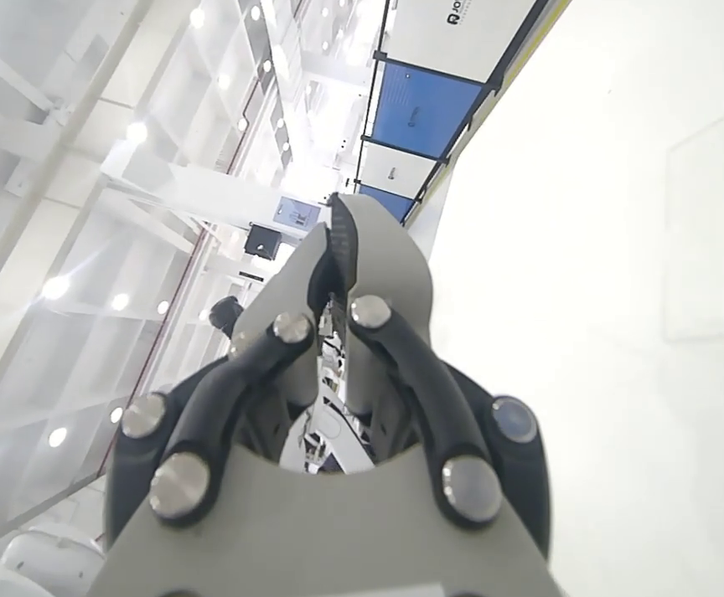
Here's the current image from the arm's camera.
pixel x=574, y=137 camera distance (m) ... 0.35
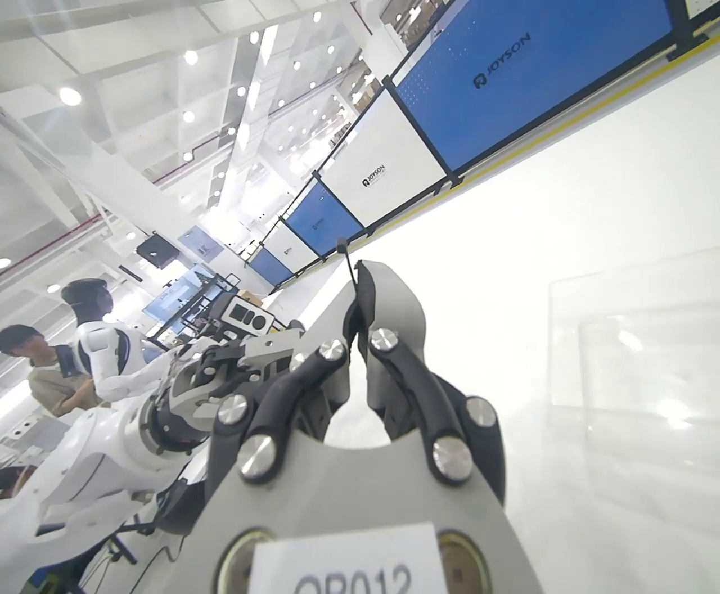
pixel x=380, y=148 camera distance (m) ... 2.53
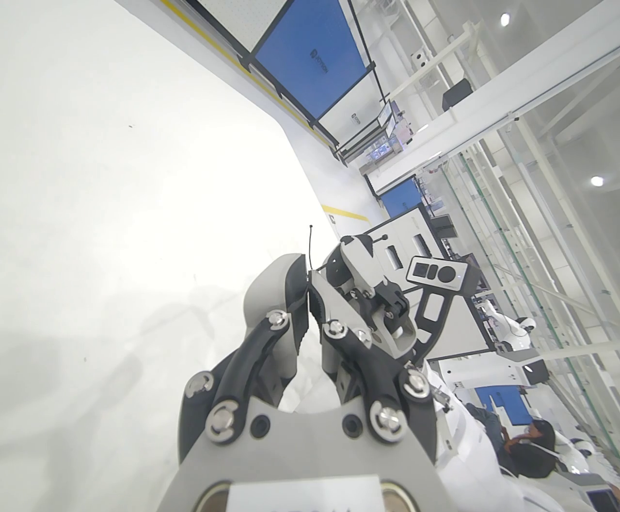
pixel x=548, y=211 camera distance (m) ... 3.49
